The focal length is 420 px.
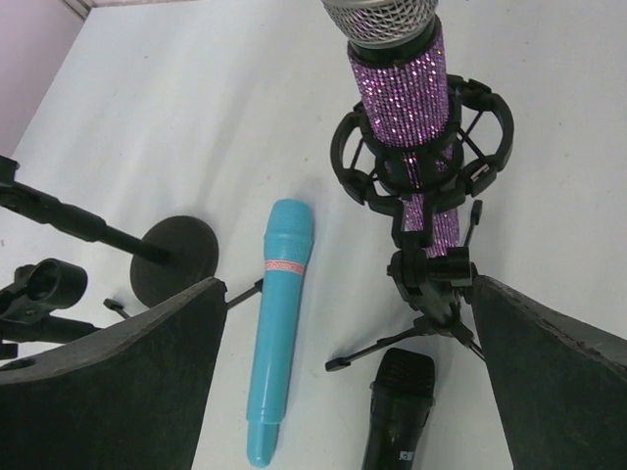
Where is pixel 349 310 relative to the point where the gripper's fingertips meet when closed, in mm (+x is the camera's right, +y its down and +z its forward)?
(21, 52, 239)

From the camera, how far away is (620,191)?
0.326 meters

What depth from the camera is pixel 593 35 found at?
14.99 inches

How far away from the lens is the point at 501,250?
1.147 feet

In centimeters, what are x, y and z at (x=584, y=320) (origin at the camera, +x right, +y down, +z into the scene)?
(20.9, 6.6, 30.6)

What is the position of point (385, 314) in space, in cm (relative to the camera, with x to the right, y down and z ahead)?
(6.5, 7.1, 37.2)

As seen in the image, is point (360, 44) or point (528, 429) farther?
point (360, 44)

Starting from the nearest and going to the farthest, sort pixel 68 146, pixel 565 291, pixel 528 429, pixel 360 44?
pixel 528 429, pixel 360 44, pixel 565 291, pixel 68 146

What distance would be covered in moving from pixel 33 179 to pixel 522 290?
681 mm

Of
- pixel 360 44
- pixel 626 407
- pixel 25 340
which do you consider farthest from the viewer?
pixel 25 340

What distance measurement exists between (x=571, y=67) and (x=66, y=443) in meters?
0.463

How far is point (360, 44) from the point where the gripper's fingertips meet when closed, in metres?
0.092

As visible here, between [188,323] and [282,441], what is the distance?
0.300 m

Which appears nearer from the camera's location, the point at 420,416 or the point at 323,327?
the point at 420,416

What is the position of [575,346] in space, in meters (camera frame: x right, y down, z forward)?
(0.053, 0.023, 0.081)

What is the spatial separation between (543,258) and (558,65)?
0.196 metres

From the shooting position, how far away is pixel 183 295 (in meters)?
0.125

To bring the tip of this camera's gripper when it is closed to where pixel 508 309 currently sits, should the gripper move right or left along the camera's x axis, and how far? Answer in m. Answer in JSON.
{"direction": "right", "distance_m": 0.042}

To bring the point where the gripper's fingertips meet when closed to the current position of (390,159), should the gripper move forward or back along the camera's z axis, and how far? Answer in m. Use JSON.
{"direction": "forward", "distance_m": 0.060}

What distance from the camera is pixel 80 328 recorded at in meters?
0.336

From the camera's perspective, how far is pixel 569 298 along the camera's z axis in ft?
1.035

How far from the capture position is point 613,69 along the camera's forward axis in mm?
362

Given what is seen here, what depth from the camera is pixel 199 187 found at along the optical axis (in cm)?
51.7

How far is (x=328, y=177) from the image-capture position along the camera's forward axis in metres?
0.447

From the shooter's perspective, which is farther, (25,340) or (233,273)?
(233,273)

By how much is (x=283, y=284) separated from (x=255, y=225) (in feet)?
0.331

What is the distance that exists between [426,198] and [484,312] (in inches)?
3.20
